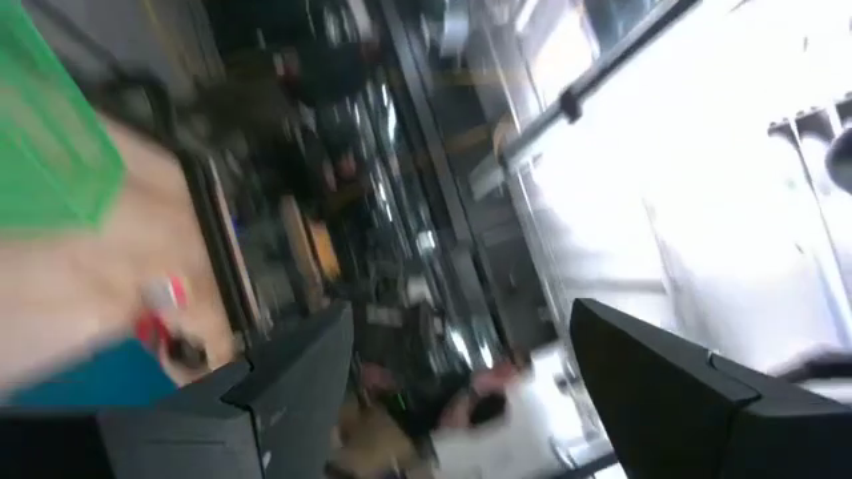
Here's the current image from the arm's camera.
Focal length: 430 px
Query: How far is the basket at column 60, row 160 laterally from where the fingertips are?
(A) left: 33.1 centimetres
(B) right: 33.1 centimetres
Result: (A)
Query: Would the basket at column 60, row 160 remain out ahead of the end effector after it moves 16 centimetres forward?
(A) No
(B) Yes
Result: (B)
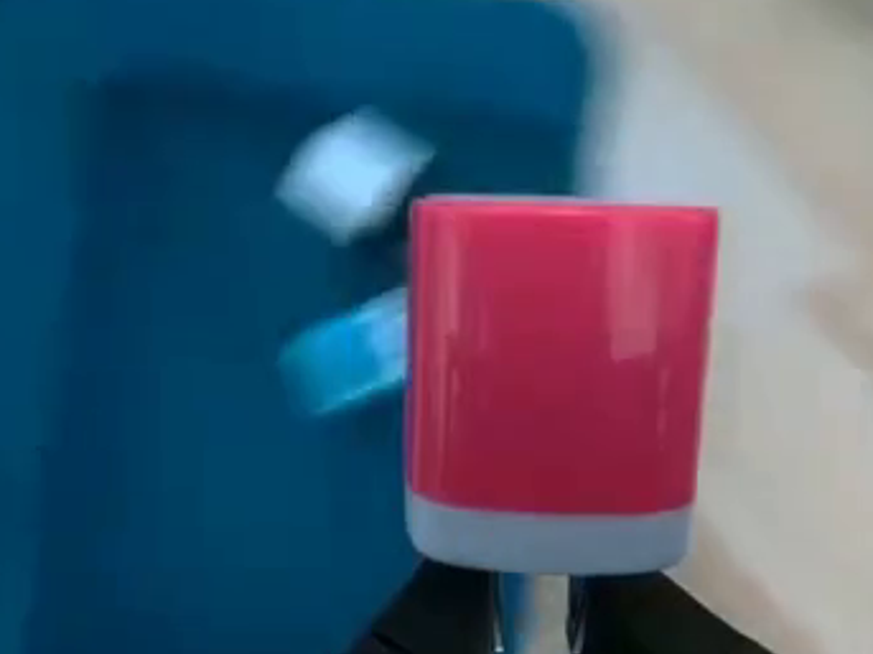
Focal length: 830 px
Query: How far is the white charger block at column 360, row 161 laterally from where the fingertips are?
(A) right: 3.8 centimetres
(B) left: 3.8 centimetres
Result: (B)
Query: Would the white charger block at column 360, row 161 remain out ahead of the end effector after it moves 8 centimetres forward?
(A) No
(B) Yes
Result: (B)
